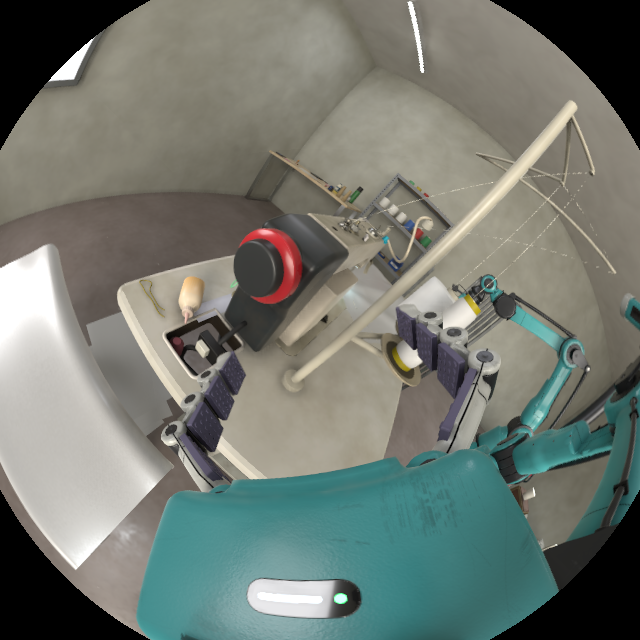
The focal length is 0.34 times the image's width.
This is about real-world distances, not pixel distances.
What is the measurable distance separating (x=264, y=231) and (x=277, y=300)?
7.9 centimetres

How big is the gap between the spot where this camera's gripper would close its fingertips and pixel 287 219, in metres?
0.178

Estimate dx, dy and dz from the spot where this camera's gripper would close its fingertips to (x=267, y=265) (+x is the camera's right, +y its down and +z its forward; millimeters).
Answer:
(-51, -72, 65)

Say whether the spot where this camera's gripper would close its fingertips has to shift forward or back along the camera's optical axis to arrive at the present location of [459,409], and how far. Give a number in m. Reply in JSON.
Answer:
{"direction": "back", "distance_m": 0.093}

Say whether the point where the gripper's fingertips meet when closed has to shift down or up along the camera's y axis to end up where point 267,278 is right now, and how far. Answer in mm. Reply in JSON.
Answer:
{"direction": "up", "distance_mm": 59}

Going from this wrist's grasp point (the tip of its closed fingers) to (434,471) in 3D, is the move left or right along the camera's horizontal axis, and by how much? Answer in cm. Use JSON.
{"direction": "right", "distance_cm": 2.5}

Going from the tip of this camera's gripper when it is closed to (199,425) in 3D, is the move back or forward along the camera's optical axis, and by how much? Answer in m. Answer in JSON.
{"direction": "back", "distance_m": 0.062}

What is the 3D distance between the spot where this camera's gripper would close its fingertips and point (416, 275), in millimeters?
144

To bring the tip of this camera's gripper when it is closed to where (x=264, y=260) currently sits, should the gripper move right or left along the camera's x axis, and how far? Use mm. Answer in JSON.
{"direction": "left", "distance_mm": 54}

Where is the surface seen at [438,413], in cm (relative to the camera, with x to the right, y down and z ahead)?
(143.9, 113.5, 221.4)

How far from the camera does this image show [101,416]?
251 millimetres

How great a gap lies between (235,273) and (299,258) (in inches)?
3.06

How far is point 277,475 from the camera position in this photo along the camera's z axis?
24.7 centimetres

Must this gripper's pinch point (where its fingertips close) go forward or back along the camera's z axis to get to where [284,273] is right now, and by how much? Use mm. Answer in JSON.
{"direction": "forward", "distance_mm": 75}

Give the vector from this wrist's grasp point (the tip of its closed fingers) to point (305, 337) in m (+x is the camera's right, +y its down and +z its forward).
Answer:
(-0.029, 0.022, 0.323)

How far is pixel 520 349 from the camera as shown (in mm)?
2287

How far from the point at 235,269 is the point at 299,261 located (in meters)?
0.076

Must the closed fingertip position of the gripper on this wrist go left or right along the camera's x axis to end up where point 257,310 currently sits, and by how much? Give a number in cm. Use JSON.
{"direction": "left", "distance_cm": 9.1}

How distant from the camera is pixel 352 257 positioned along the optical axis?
391 mm

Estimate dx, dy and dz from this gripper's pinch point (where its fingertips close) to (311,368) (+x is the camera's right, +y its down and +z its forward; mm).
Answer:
(-11, 59, 183)
